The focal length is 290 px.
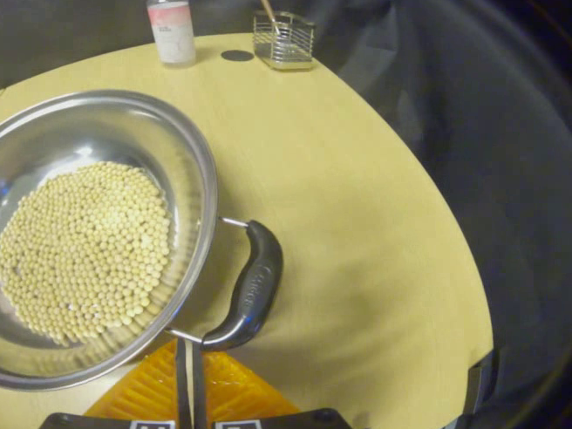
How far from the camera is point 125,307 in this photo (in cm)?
17.7

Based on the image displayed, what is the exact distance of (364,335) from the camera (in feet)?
0.698

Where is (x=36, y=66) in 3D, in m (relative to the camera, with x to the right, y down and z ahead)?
(-0.473, -0.387, 0.334)

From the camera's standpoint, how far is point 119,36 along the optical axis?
1.296 ft

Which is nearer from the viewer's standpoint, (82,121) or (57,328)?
(57,328)

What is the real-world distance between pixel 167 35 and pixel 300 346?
0.477 metres

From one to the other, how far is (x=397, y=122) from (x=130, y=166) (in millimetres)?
841

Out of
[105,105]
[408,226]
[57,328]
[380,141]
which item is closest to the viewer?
[57,328]

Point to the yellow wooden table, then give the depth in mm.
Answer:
(368, 198), 295 mm

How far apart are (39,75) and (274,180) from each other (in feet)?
1.882

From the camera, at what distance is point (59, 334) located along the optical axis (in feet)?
0.478

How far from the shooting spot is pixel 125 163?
0.245m

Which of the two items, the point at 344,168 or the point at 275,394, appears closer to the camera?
the point at 275,394

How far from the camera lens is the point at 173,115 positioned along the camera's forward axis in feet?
0.660

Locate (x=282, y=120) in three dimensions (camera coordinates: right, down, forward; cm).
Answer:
(0.3, -13.3, 34.0)

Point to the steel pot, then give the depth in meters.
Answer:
(63,237), 0.191 meters

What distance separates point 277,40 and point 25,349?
1.769 ft

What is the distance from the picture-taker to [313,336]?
0.203m

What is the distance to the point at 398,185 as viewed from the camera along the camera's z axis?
31.8 cm
